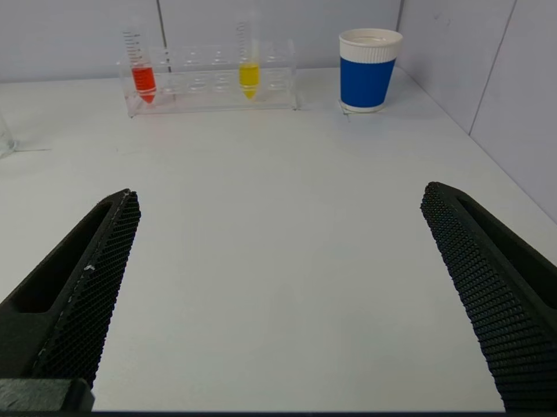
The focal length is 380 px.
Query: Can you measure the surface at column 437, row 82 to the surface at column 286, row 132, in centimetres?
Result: 23.1 cm
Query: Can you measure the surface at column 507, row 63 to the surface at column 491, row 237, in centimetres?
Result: 37.3 cm
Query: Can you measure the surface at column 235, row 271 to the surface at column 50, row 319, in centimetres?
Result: 22.1 cm
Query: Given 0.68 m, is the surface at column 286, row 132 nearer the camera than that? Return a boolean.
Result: true
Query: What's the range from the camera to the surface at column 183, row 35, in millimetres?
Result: 633 mm
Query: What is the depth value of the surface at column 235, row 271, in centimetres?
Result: 29.0 cm
